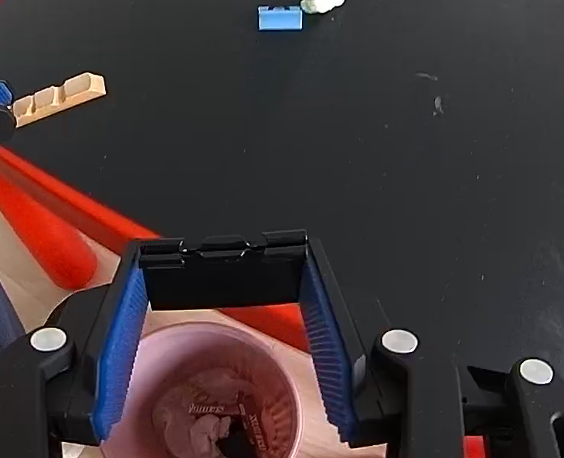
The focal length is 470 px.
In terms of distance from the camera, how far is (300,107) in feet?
0.927

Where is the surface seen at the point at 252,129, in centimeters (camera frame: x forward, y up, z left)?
(27.4, 5.9, 1.7)

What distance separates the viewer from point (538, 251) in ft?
0.790

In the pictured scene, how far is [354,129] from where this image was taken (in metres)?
0.276

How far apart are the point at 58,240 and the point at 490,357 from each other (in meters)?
0.560

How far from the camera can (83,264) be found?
2.200ft

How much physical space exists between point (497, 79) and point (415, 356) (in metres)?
0.286

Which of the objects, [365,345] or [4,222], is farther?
[4,222]

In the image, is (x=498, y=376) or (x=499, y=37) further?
(x=499, y=37)

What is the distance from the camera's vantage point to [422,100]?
28.8 cm

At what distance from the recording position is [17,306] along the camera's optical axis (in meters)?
0.674

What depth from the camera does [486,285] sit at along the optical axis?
0.761ft

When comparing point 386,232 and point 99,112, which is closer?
point 386,232

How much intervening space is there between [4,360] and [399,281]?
195 mm

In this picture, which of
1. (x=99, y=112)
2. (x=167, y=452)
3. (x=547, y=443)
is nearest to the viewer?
(x=547, y=443)

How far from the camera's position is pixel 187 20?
319mm

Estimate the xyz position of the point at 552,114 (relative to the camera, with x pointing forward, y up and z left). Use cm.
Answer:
(28.8, 7.0, -19.5)

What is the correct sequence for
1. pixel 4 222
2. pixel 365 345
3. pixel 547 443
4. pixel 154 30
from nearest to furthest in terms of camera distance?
pixel 547 443, pixel 365 345, pixel 154 30, pixel 4 222

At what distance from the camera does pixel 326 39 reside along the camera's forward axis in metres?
0.312

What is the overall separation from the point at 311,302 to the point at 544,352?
17.9cm

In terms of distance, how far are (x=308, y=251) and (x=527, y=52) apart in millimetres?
310

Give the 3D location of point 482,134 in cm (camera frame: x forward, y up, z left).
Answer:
(27.7, 5.5, -12.9)

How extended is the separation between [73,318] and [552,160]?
0.292 metres
